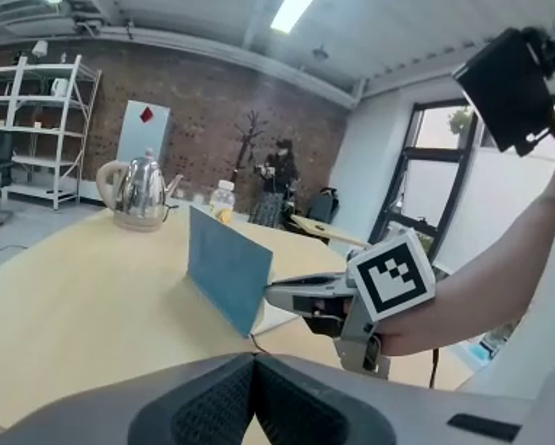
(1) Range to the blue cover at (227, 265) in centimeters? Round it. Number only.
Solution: 33
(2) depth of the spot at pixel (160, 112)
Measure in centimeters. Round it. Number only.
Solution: 225
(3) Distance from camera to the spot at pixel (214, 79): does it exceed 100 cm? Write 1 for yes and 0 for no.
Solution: 1
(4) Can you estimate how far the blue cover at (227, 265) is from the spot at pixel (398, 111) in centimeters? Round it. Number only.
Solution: 308
